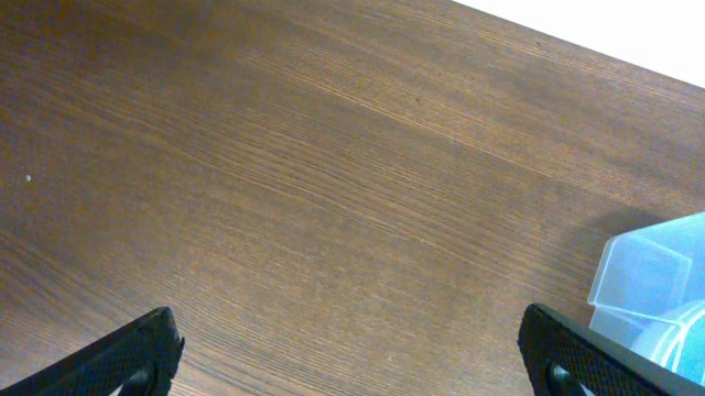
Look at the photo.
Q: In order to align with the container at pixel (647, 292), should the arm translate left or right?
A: right
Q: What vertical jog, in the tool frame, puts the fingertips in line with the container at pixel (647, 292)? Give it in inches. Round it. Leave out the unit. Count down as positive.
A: 5
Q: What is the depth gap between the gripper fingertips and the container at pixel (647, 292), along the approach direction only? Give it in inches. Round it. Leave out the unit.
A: 7
